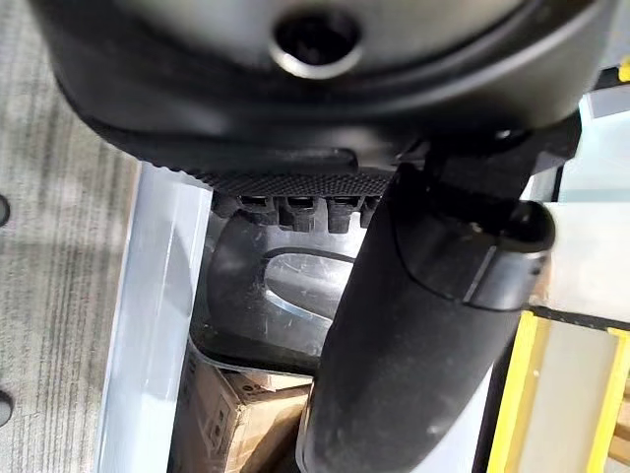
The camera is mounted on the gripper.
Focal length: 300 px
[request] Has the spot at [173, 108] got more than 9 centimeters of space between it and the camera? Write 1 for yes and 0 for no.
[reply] 0
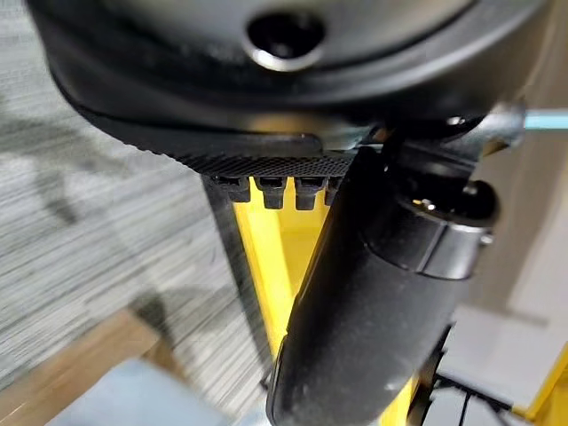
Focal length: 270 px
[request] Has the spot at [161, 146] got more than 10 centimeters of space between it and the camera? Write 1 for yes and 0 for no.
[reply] 0
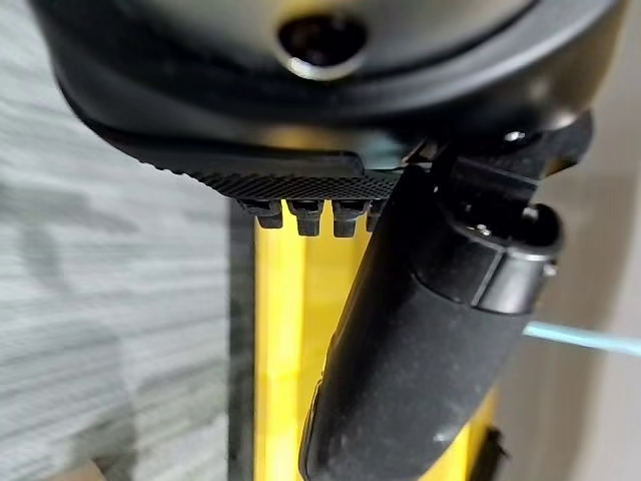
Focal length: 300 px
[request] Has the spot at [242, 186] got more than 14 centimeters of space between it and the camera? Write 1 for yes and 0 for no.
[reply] 0
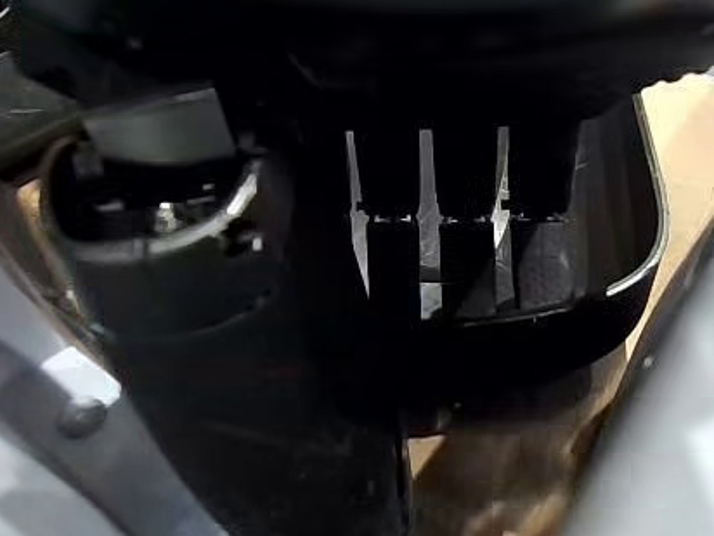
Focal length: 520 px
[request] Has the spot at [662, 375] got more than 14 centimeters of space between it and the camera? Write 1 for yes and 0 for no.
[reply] 0
